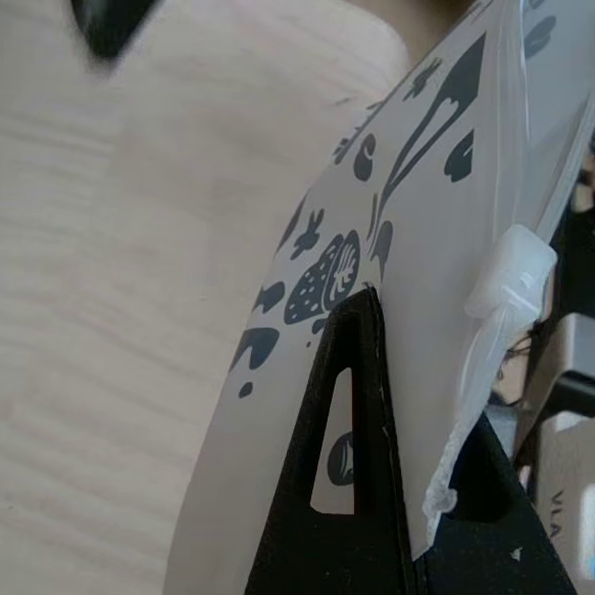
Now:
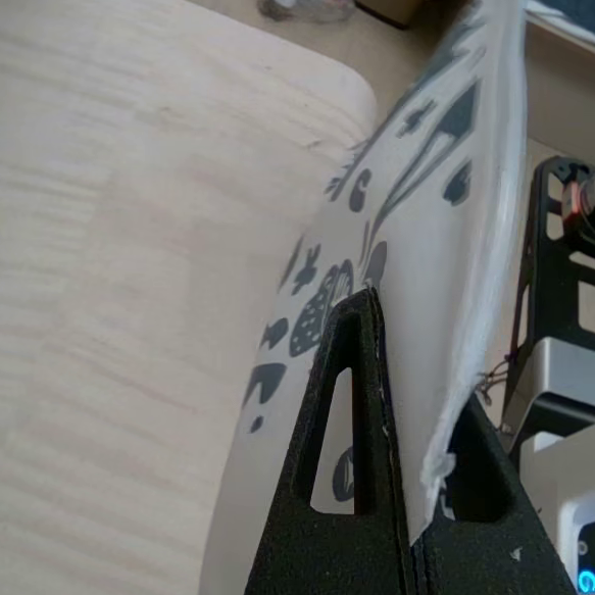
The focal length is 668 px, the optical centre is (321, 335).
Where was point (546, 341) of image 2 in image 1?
[571, 317]
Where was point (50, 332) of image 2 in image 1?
[60, 296]
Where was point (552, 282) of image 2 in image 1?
[579, 255]
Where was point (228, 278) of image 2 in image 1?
[250, 243]
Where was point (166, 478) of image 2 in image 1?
[183, 456]
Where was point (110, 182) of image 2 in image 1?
[125, 136]
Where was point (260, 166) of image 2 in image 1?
[286, 123]
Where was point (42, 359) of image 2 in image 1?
[51, 326]
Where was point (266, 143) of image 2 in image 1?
[292, 98]
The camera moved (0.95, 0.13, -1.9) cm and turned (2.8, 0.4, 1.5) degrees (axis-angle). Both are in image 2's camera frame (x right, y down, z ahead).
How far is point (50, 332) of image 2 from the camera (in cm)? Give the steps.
Same point in image 1: (60, 296)
Lens distortion: small
With the camera's turn undone = (60, 296) rotated by (-2.8, -0.4, -1.5) degrees = (54, 336)
Shift in x = 54 − 50 = 4 px, too small to triangulate
Depth by eye ≈ 26.3 cm
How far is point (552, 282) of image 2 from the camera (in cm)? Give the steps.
Same point in image 1: (579, 255)
Lens distortion: small
With the camera's turn undone = (579, 255) rotated by (-2.8, -0.4, -1.5) degrees = (571, 282)
Shift in x = 571 − 552 = 19 px
Pixels from centre = 571 − 321 = 250 px
Depth = (focal length × move right − pixels from centre × move ahead) / shift = (668 × 0.95 − 250 × (-1.9)) / 19 = (634.6 − (-475)) / 19 = 1109.6 / 19 = 58.4 cm
